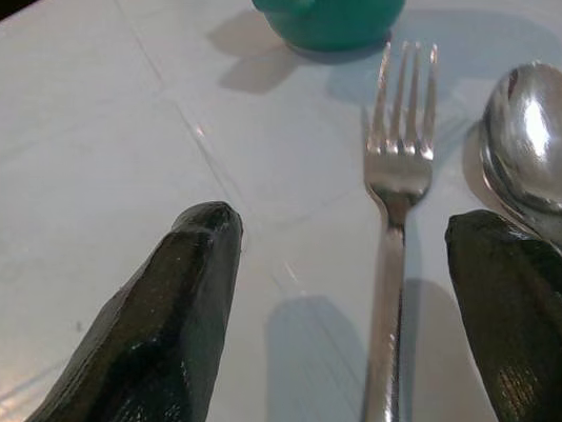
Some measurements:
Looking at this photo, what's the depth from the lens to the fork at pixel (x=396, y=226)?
The camera is 13 centimetres from the fork at pixel (x=396, y=226).
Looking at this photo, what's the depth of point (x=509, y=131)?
The camera is 14 centimetres from point (x=509, y=131).
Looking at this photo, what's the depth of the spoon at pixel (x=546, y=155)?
The camera is 13 centimetres from the spoon at pixel (x=546, y=155).
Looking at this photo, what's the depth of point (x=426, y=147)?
The camera is 15 centimetres from point (x=426, y=147).
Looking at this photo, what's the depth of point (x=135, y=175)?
The camera is 17 centimetres from point (x=135, y=175).
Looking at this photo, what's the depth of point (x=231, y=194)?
The camera is 15 centimetres from point (x=231, y=194).
